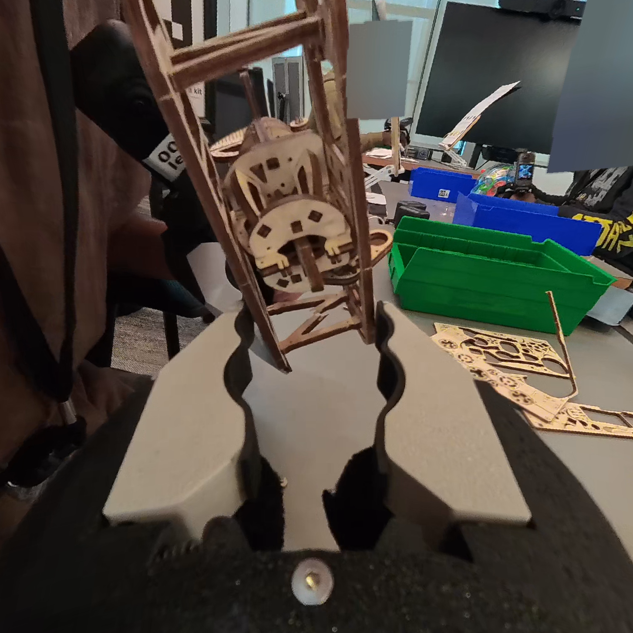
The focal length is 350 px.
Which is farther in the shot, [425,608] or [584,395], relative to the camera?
[584,395]

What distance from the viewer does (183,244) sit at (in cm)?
22.7

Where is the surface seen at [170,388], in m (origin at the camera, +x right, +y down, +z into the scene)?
(-0.038, 0.019, 0.089)

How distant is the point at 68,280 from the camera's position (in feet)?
0.736

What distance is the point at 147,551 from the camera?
5.4 centimetres

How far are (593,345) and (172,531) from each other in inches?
25.51

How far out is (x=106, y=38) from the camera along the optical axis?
17.0 centimetres

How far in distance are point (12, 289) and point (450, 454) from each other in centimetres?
21.2

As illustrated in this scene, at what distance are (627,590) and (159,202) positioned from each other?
0.526 meters

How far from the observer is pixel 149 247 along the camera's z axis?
378mm

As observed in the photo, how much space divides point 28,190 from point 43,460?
164 mm

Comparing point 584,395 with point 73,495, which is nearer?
point 73,495

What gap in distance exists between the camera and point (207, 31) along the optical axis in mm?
634

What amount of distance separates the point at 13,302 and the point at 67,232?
0.182ft

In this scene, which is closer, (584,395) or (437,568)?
(437,568)

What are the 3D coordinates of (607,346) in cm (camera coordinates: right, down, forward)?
(44.7, 4.8, 53.5)

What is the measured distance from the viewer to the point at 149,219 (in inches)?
15.30

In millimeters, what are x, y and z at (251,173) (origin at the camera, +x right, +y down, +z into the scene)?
(-19, -42, 108)

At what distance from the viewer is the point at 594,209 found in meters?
1.096

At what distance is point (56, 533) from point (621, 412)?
510mm

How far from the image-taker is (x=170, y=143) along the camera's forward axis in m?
0.223
